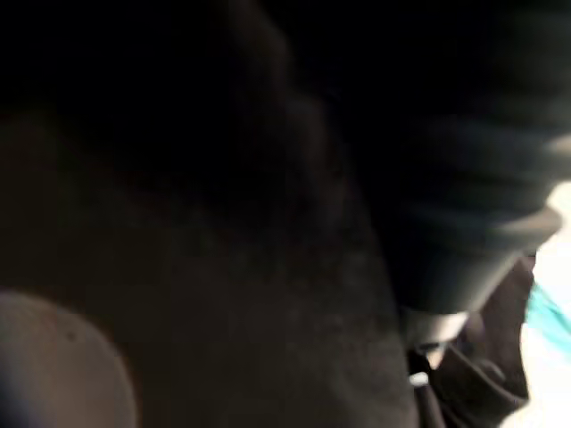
> Give the depth of pixel x=127, y=268 relative to the camera. Reply in plain English.
Pixel x=127, y=268 sits 9.9 cm from the camera.
> Give the depth of pixel x=496, y=152 relative to the camera. Reply in plain English.
Pixel x=496, y=152 sits 6.6 cm from the camera.
> Give the depth of pixel x=258, y=408 relative to the camera. Reply in plain English.
Pixel x=258, y=408 sits 10.0 cm from the camera.
> Give the depth of pixel x=30, y=384 relative to the camera. Reply in plain English.
Pixel x=30, y=384 sits 8.5 cm from the camera.
